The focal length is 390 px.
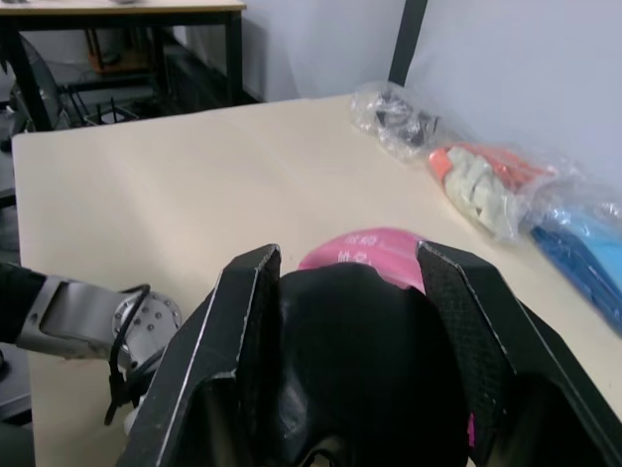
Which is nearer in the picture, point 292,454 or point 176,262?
point 292,454

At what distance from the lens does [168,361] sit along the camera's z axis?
0.06 m

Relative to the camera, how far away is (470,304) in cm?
6.8

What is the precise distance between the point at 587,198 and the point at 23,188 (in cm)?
86.8

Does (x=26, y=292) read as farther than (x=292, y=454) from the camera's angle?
Yes

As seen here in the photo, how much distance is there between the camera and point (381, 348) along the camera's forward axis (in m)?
0.07

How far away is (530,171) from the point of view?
26.05 inches

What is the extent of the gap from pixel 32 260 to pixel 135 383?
289mm

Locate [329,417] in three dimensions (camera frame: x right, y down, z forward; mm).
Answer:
(3, 30, 64)

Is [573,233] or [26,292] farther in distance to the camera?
[573,233]

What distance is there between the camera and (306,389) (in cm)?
6.6

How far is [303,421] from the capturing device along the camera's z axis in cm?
6.4

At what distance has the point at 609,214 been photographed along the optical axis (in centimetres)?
59.2

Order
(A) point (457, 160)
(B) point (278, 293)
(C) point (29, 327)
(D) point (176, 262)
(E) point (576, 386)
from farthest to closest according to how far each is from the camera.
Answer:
(A) point (457, 160), (D) point (176, 262), (C) point (29, 327), (B) point (278, 293), (E) point (576, 386)

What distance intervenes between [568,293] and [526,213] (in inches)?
4.98

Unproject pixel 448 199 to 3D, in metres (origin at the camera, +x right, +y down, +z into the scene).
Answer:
(0.237, -0.058, 0.667)

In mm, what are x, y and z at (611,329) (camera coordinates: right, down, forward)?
(382, 122, 488)

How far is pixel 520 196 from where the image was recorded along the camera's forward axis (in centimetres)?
59.8

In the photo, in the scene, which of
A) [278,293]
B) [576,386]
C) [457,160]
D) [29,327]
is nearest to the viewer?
[576,386]

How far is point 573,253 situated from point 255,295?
610 mm

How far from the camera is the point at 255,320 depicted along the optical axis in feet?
0.23

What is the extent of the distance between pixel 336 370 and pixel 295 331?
11 mm
